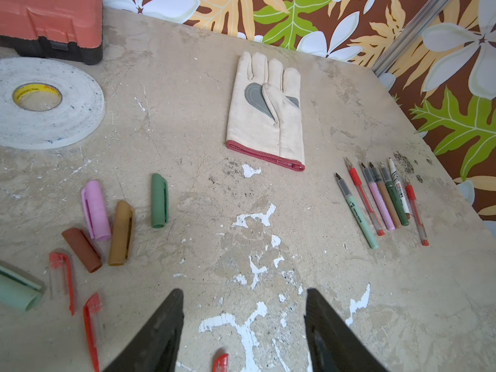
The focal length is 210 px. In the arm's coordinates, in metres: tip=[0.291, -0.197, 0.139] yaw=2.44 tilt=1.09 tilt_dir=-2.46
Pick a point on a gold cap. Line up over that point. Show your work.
Gold cap: pixel (121, 233)
Going straight down, the gripper lands at: (196, 320)
Error right in the picture ≈ -0.080 m
Error up in the picture ≈ 0.063 m
Picture right, in the arm's axes = (cos(yaw), sin(yaw)) = (cos(2.44), sin(2.44)) = (-0.764, 0.645)
Picture up, in the arm's axes = (-sin(yaw), cos(yaw)) = (-0.645, -0.764)
Move = error right × picture right + error up × picture up = -0.080 × (-0.764, 0.645) + 0.063 × (-0.645, -0.764) = (0.020, -0.100) m
New position = tip + move = (0.291, -0.197) + (0.020, -0.100) = (0.311, -0.297) m
Distance to move = √(0.020² + (-0.100)²) = 0.102 m
Lined up before moving (within 0.02 m)? 0.102 ≥ 0.02, so no
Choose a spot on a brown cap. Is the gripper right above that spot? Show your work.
Brown cap: pixel (81, 245)
Going straight down, the gripper lands at: (196, 320)
Error right in the picture ≈ -0.106 m
Error up in the picture ≈ 0.050 m
Picture right, in the arm's axes = (cos(yaw), sin(yaw)) = (cos(2.44), sin(2.44)) = (-0.764, 0.645)
Picture up, in the arm's axes = (-sin(yaw), cos(yaw)) = (-0.645, -0.764)
Move = error right × picture right + error up × picture up = -0.106 × (-0.764, 0.645) + 0.050 × (-0.645, -0.764) = (0.049, -0.107) m
New position = tip + move = (0.291, -0.197) + (0.049, -0.107) = (0.340, -0.304) m
Distance to move = √(0.049² + (-0.107)²) = 0.118 m
Lined up (within 0.02 m)? 0.118 ≥ 0.02, so no
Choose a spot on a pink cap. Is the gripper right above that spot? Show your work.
Pink cap: pixel (96, 209)
Going straight down, the gripper lands at: (196, 320)
Error right in the picture ≈ -0.106 m
Error up in the picture ≈ 0.082 m
Picture right, in the arm's axes = (cos(yaw), sin(yaw)) = (cos(2.44), sin(2.44)) = (-0.764, 0.645)
Picture up, in the arm's axes = (-sin(yaw), cos(yaw)) = (-0.645, -0.764)
Move = error right × picture right + error up × picture up = -0.106 × (-0.764, 0.645) + 0.082 × (-0.645, -0.764) = (0.028, -0.131) m
New position = tip + move = (0.291, -0.197) + (0.028, -0.131) = (0.319, -0.328) m
Distance to move = √(0.028² + (-0.131)²) = 0.134 m
Lined up (within 0.02 m)? 0.134 ≥ 0.02, so no
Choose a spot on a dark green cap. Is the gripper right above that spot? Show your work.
Dark green cap: pixel (159, 200)
Going straight down, the gripper lands at: (196, 320)
Error right in the picture ≈ -0.053 m
Error up in the picture ≈ 0.100 m
Picture right, in the arm's axes = (cos(yaw), sin(yaw)) = (cos(2.44), sin(2.44)) = (-0.764, 0.645)
Picture up, in the arm's axes = (-sin(yaw), cos(yaw)) = (-0.645, -0.764)
Move = error right × picture right + error up × picture up = -0.053 × (-0.764, 0.645) + 0.100 × (-0.645, -0.764) = (-0.024, -0.111) m
New position = tip + move = (0.291, -0.197) + (-0.024, -0.111) = (0.267, -0.308) m
Distance to move = √((-0.024)² + (-0.111)²) = 0.114 m
Lined up (within 0.02 m)? 0.114 ≥ 0.02, so no
